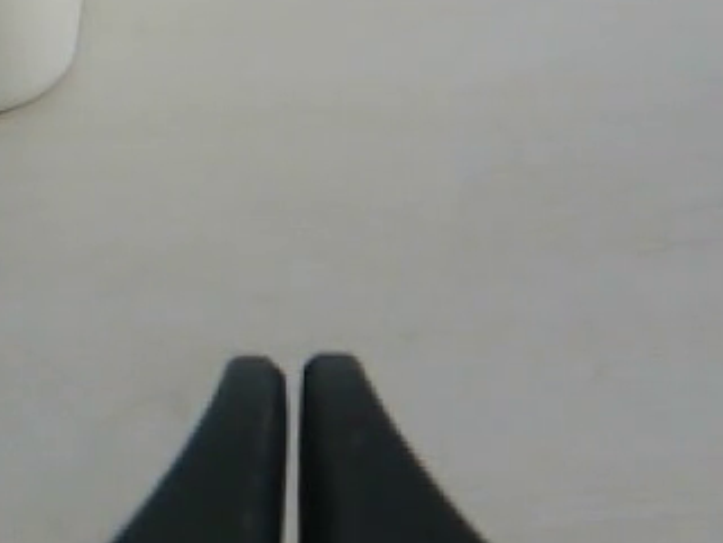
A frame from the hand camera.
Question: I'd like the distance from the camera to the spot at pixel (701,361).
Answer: 0.366m

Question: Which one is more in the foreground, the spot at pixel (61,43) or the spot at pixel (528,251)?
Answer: the spot at pixel (528,251)

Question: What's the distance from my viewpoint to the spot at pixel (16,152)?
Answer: 0.442m

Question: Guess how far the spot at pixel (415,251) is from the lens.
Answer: 0.401m

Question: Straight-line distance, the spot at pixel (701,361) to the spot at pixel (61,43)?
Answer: 0.288m

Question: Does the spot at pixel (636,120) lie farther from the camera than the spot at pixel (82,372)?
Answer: yes

